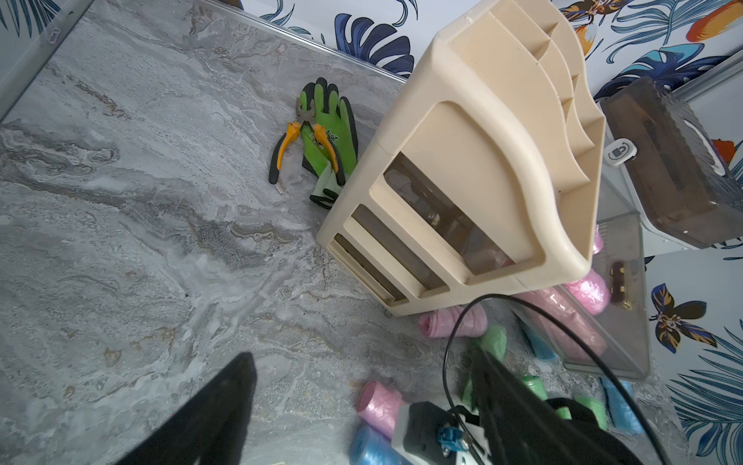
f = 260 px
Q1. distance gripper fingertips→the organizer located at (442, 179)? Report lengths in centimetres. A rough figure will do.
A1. 13 cm

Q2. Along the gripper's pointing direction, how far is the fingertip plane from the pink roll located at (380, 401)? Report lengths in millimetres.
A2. 115 mm

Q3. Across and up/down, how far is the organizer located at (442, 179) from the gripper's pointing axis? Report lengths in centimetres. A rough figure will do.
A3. 5 cm to the right; 3 cm up

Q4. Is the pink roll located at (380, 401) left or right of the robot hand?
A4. right

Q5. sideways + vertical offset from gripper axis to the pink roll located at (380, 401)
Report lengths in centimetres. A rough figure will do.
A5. 2 cm to the right; 22 cm down

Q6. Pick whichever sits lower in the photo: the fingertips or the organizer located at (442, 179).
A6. the fingertips

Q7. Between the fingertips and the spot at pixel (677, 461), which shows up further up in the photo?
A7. the fingertips

